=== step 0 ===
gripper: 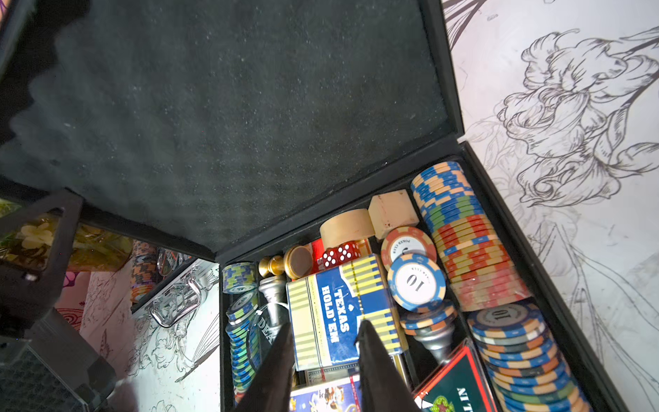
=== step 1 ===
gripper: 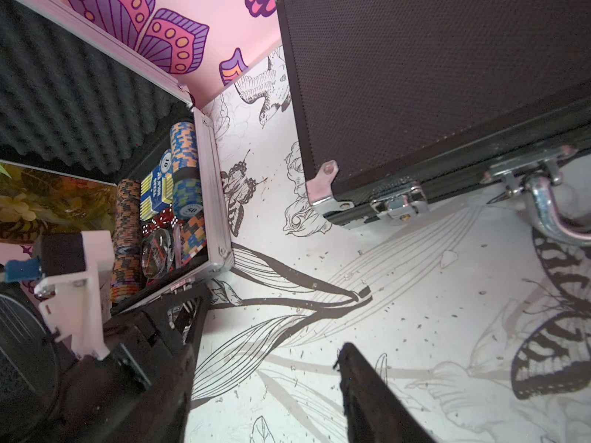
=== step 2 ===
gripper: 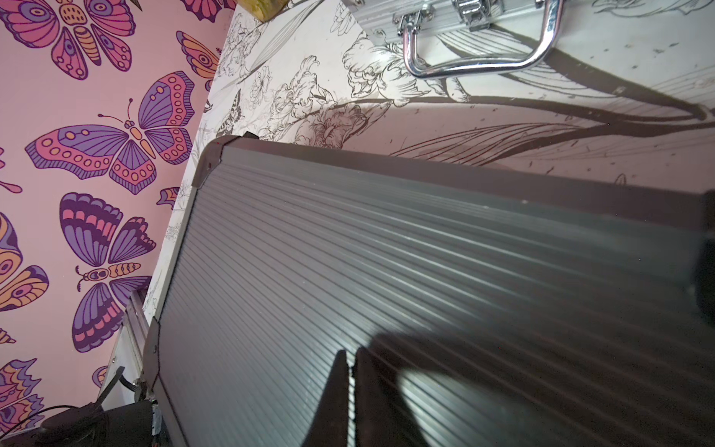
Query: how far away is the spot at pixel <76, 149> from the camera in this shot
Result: Roughly 46.1 cm from the viewpoint.
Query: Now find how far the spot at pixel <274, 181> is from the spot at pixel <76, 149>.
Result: It comes to 57.2 cm.
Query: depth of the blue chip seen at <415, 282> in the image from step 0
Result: Somewhere near 17.5 cm.
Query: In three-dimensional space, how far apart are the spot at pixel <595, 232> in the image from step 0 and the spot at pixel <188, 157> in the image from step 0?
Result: Somewhere around 28.9 cm.
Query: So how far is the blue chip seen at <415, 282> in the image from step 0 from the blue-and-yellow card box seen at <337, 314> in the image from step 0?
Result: Around 6.5 cm.
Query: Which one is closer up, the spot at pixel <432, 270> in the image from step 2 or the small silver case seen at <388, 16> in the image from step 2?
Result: The nearer one is the spot at pixel <432, 270> in the image from step 2.
